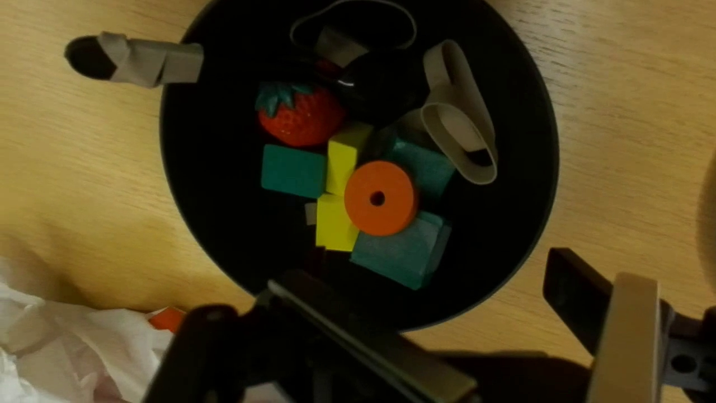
* **max dimension of the yellow-green block @ (347, 143) (m):** 0.04
* **lens-to-yellow-green block @ (347, 143) distance (m):** 0.21
* **the toy strawberry @ (302, 112) - width (m):** 0.04
